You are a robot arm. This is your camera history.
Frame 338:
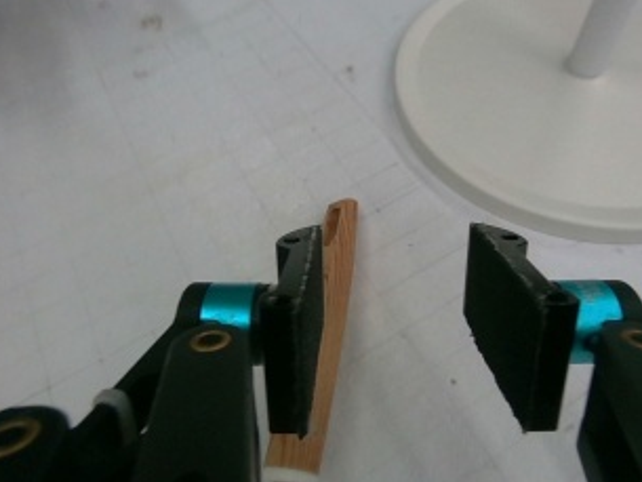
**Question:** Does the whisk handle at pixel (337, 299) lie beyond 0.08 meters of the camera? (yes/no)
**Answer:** yes

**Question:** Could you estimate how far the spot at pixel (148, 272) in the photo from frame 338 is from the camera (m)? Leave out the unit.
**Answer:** 0.222

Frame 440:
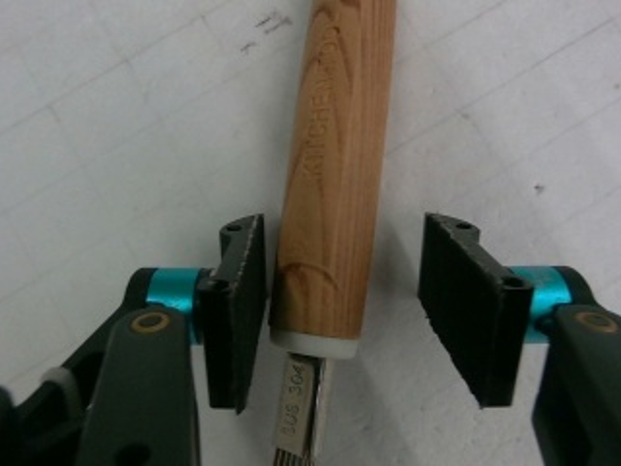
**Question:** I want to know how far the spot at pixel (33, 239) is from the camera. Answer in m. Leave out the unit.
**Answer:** 0.106

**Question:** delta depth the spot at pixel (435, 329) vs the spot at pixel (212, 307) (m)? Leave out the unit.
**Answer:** 0.032

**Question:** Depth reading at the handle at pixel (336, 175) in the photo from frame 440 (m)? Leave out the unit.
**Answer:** 0.089

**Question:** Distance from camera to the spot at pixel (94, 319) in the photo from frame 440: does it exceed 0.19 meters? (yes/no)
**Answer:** no

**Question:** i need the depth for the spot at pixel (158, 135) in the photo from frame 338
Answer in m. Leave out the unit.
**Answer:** 0.271

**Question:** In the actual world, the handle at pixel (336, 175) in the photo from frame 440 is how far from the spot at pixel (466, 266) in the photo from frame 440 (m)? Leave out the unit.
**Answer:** 0.032

